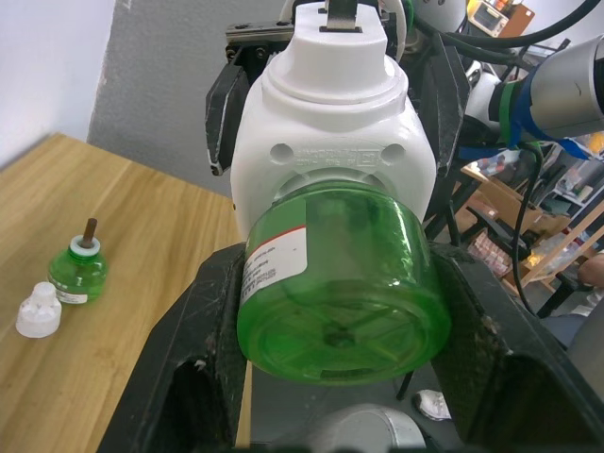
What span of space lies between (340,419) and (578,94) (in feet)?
1.064

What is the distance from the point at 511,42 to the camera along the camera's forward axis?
8.37 inches

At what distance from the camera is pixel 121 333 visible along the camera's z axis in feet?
0.991

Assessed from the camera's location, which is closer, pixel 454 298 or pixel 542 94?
pixel 454 298

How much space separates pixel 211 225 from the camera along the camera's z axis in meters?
0.480

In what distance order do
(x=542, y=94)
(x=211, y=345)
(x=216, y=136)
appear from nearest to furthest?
(x=211, y=345) < (x=216, y=136) < (x=542, y=94)

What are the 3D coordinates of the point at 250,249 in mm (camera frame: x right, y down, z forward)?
(-11, 5, 80)

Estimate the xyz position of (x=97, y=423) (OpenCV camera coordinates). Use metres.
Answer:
(-0.136, 0.131, 0.244)

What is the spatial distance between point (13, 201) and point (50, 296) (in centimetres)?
16.6

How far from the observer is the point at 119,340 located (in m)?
0.297

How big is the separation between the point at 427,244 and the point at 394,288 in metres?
0.022

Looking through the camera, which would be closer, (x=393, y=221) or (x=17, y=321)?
(x=393, y=221)

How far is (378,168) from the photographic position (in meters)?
0.088

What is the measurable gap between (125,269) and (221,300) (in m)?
0.328

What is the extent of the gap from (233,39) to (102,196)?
348 mm

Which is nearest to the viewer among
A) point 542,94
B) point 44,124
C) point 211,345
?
point 211,345

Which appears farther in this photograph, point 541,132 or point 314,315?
point 541,132

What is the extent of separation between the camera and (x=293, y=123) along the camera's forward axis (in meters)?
0.083

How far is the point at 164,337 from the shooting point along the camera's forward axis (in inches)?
2.50

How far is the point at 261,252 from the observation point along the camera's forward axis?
74 mm

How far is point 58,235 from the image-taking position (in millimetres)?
355

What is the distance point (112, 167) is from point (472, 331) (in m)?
0.515

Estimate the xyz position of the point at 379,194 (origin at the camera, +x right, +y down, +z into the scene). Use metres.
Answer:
(0.016, -0.006, 0.078)
